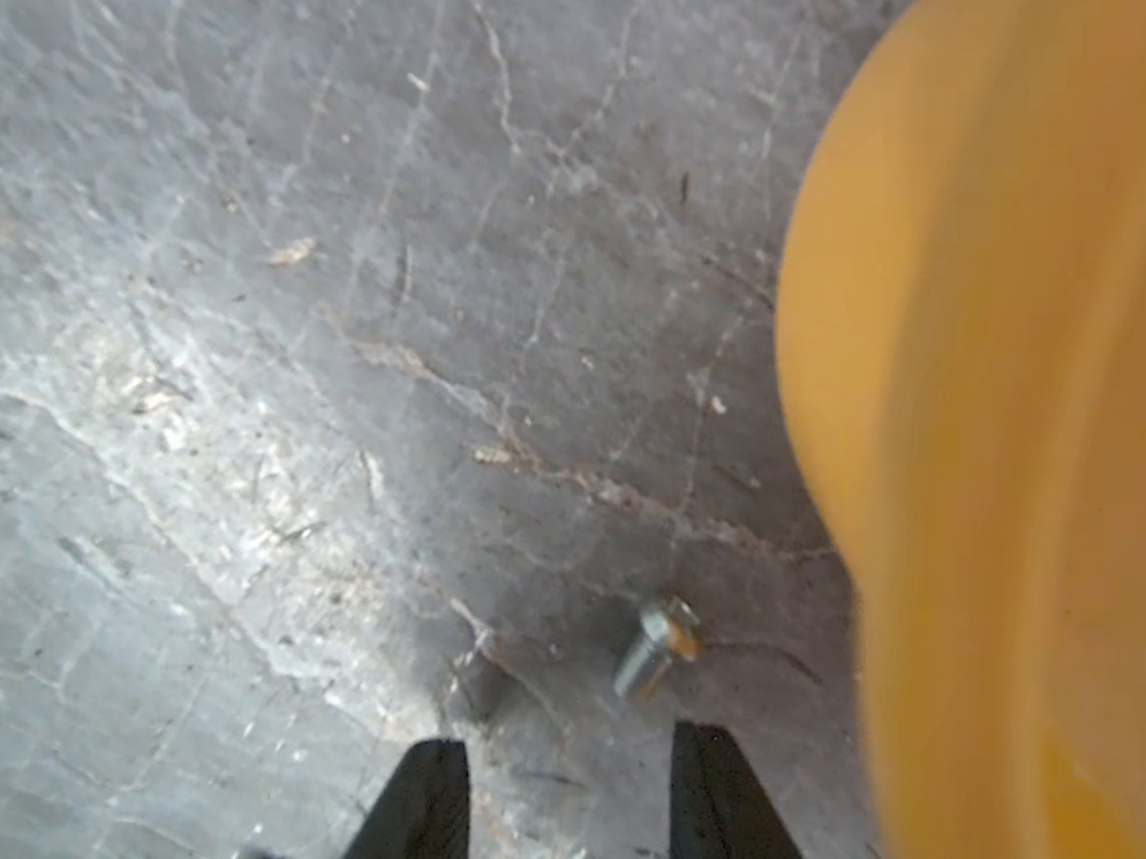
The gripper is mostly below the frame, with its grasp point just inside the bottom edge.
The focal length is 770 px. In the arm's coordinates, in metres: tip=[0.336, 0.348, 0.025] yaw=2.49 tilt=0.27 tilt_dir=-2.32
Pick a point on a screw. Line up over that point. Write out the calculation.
Screw: at (668, 641)
Spot straight below the gripper: (573, 734)
Gap right in the image ≈ 0.012 m
Gap up in the image ≈ 0.013 m
Image right, in the arm's axes = (cos(yaw), sin(yaw)) = (cos(2.49), sin(2.49)) = (-0.795, 0.606)
Image up, in the arm's axes = (-sin(yaw), cos(yaw)) = (-0.606, -0.795)
Move = gap right · image right + gap up · image up = 0.012 · (-0.795, 0.606) + 0.013 · (-0.606, -0.795) = (-0.017, -0.003) m
Target = tip + move = (0.336, 0.348) + (-0.017, -0.003) = (0.319, 0.345) m
Distance to move = √((-0.017)² + (-0.003)²) = 0.017 m
Lined up to begin with (within 0.02 m)? 0.017 < 0.02, so yes
